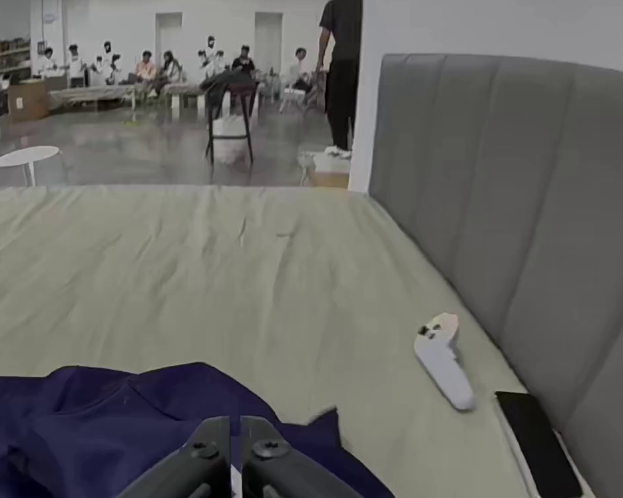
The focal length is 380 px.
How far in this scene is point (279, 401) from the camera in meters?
0.372

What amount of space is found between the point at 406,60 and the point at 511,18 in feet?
0.995

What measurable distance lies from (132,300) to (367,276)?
1.216 feet

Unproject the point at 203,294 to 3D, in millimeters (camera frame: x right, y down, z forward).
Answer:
(-154, 66, 523)

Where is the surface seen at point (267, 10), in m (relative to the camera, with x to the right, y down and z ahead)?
(-0.587, -4.154, 5.739)

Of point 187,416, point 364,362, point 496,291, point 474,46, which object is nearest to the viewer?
point 187,416

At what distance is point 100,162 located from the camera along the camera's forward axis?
2.986 metres

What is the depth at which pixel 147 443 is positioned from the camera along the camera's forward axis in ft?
0.888

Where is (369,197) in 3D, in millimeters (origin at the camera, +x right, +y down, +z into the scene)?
(159, -138, 1013)

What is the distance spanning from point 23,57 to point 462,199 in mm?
7775

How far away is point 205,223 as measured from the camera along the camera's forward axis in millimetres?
743

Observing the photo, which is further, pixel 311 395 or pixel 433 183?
pixel 433 183

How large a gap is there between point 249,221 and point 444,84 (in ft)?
1.528

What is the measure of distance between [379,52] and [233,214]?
0.756 meters

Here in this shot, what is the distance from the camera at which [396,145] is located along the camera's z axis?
84.0 centimetres

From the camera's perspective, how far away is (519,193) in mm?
450

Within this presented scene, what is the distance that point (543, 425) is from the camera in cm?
35.8

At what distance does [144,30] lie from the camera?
5443 millimetres

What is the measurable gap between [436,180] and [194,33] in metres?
6.518

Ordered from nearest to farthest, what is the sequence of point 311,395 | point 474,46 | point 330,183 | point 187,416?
point 187,416 → point 311,395 → point 474,46 → point 330,183

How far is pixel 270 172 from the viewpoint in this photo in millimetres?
2981

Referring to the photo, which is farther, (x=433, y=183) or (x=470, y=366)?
(x=433, y=183)

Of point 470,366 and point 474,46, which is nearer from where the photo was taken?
point 470,366
